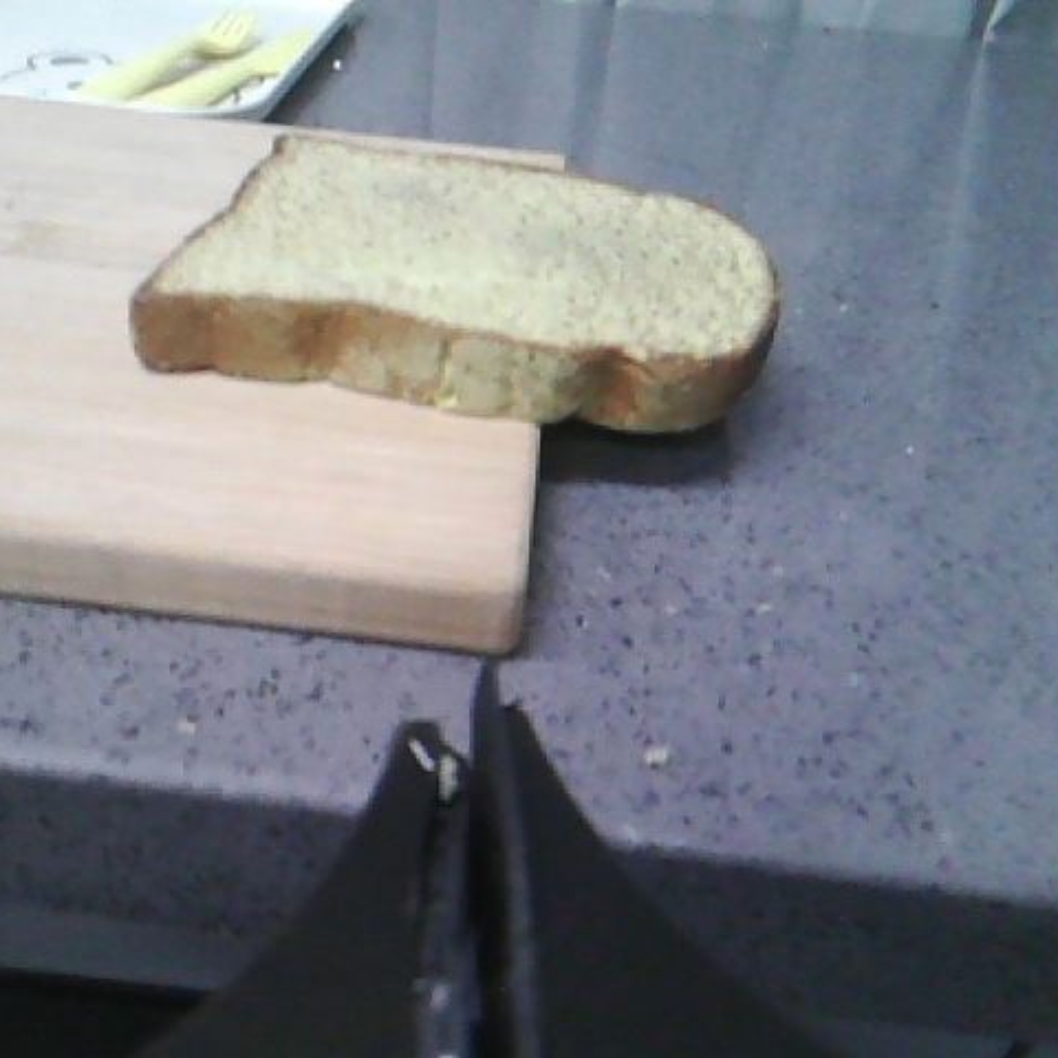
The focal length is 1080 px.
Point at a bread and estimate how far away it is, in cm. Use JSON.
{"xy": [463, 285], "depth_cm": 25.6}
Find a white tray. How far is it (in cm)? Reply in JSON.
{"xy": [34, 49], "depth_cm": 49.8}
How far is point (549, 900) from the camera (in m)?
0.078
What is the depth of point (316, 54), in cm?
52.1
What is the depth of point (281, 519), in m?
0.207
